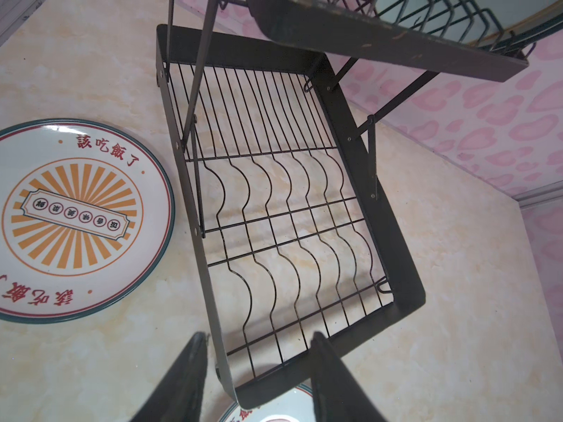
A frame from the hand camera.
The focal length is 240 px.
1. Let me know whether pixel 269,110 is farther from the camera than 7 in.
yes
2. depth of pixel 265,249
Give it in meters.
approx. 0.313 m
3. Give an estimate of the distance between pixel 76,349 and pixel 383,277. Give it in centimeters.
approx. 39.9 cm
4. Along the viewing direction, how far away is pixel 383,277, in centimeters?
approx. 39.1 cm
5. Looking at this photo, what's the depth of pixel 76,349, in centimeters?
approx. 20.6 cm
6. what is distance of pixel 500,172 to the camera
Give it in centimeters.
approx. 70.5 cm
